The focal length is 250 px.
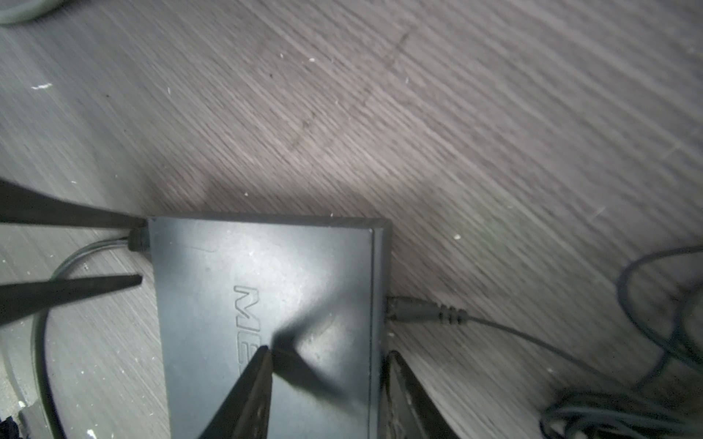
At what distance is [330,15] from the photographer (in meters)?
0.097

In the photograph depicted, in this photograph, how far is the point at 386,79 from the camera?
0.093m

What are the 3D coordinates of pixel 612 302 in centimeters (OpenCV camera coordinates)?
(8.9, 2.4, 7.9)

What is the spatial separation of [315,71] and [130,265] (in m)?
0.156

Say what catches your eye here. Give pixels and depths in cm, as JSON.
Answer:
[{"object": "grey barrel connector", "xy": [418, 314], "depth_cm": 8.9}]

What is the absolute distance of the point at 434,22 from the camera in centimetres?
8.6

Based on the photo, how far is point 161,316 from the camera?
11.1cm

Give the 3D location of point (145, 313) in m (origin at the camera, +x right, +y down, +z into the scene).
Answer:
(-0.121, 0.054, 0.156)

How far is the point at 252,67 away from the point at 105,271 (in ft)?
0.523

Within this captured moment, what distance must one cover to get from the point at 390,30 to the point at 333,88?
2.8 centimetres

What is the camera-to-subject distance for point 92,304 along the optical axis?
17.3 centimetres

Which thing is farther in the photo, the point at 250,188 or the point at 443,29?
the point at 250,188

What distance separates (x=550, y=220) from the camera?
0.082 metres

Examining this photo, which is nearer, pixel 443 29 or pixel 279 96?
pixel 443 29

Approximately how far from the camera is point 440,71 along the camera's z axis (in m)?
0.087

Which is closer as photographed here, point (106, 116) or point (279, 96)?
point (279, 96)

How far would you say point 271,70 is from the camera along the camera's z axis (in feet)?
0.353

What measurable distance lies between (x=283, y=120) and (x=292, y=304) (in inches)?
2.87
